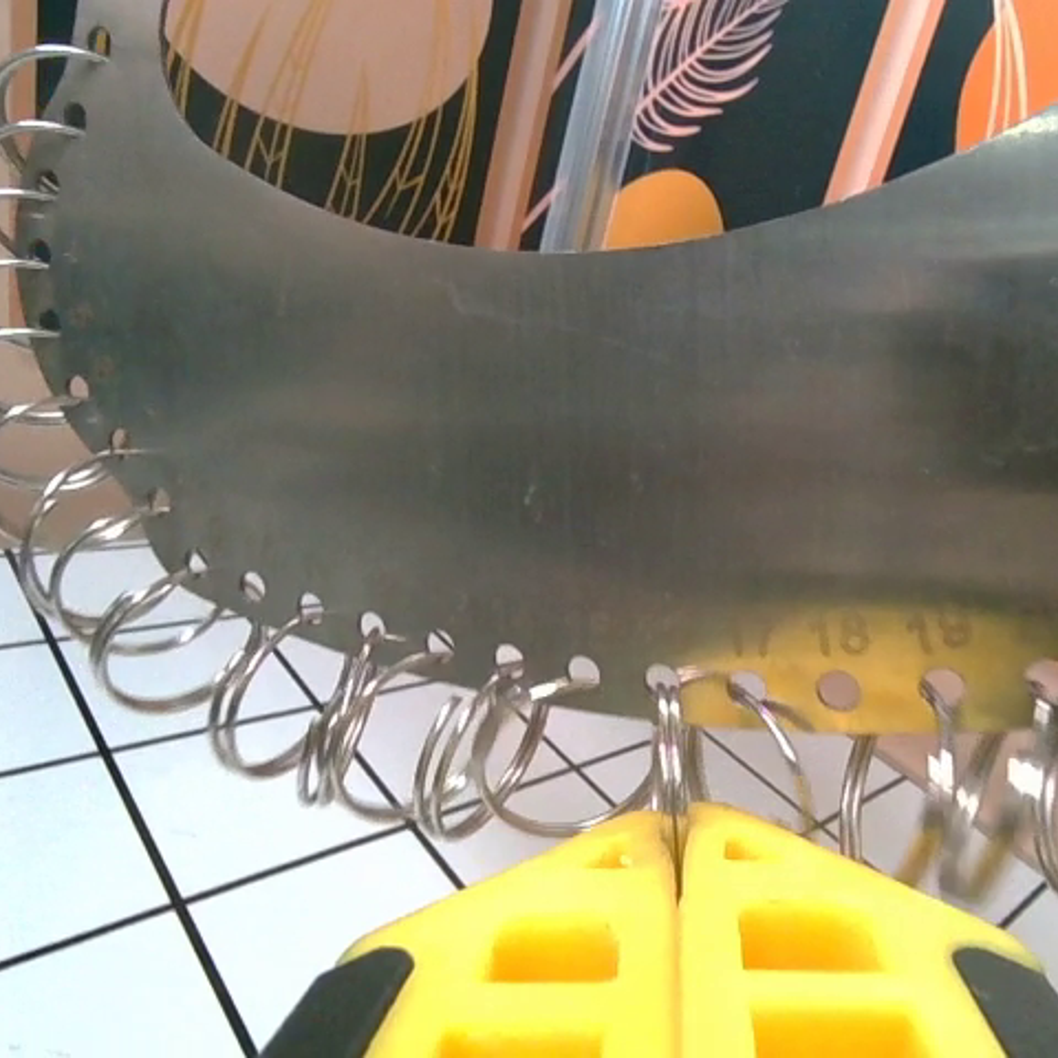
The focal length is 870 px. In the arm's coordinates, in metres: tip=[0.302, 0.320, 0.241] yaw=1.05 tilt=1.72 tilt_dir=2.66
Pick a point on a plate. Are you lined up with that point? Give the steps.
Plate: at (728, 419)
Where the gripper would land if lowered straight down: (679, 859)
Offset right in the picture ≈ -0.008 m (as if seen from straight overhead; perspective puts the point's pixel right of the landing spot)
Offset up in the picture ≈ 0.007 m
Picture right, in the arm's axes = (cos(yaw), sin(yaw)) = (cos(1.05), sin(1.05)) = (0.498, 0.867)
Picture up, in the arm's axes = (-sin(yaw), cos(yaw)) = (-0.867, 0.498)
Move = offset right × picture right + offset up × picture up = -0.008 × (0.498, 0.867) + 0.007 × (-0.867, 0.498) = (-0.010, -0.003) m
Goal = tip + move = (0.302, 0.320) + (-0.010, -0.003) = (0.292, 0.317) m
Distance to move = √((-0.010)² + (-0.003)²) = 0.010 m
Lined up (within 0.02 m)? 0.010 < 0.02, so yes
